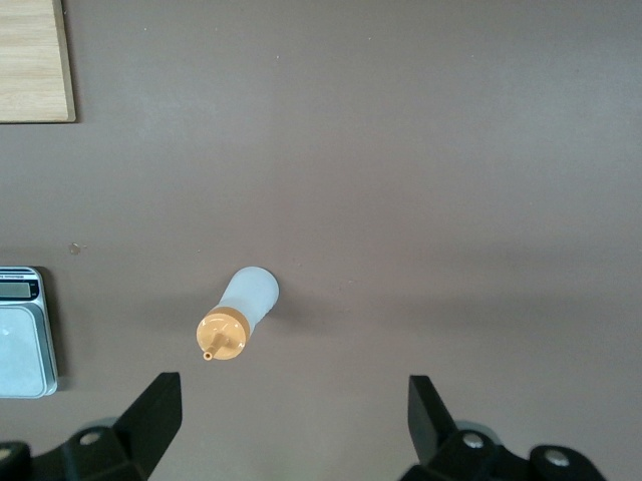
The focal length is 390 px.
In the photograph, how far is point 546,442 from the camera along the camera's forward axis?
22.96 inches

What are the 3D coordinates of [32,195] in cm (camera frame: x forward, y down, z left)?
(54.8, -6.6, 41.5)

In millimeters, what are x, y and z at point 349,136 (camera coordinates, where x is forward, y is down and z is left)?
(509, -138, -34)

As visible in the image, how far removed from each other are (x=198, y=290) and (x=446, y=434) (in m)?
0.502

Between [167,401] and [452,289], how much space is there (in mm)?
470

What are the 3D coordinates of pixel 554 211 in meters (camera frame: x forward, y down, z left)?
(0.514, -0.040, -0.308)

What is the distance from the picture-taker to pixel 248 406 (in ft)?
1.964

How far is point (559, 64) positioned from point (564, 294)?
0.302m

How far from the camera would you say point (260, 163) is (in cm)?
52.2

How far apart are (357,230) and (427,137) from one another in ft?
0.501

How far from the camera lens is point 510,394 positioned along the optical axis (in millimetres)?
570

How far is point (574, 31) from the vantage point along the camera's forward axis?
18.51 inches

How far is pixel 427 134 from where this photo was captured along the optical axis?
1.650 ft

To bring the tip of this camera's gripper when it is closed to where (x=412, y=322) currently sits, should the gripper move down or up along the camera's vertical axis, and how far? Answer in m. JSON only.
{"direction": "down", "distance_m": 0.055}

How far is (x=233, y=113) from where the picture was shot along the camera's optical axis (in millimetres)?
511

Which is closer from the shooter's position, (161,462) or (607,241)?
(607,241)

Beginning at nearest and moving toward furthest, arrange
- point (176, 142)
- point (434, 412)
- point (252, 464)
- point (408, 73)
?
point (434, 412), point (408, 73), point (176, 142), point (252, 464)

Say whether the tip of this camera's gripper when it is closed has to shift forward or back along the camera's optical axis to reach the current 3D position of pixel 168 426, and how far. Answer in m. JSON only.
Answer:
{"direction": "back", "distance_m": 0.026}

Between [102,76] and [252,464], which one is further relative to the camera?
[252,464]

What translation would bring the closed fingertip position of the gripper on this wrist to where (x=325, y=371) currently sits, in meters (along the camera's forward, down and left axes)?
(0.415, 0.133, -0.014)

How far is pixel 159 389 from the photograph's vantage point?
0.133 m

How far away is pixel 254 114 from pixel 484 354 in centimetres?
46.5

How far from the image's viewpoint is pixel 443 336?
55.7cm

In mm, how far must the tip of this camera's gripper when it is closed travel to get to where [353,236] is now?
381

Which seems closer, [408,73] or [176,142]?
[408,73]

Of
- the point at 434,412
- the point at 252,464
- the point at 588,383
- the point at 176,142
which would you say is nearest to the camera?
the point at 434,412

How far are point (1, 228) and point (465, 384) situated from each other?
718 mm
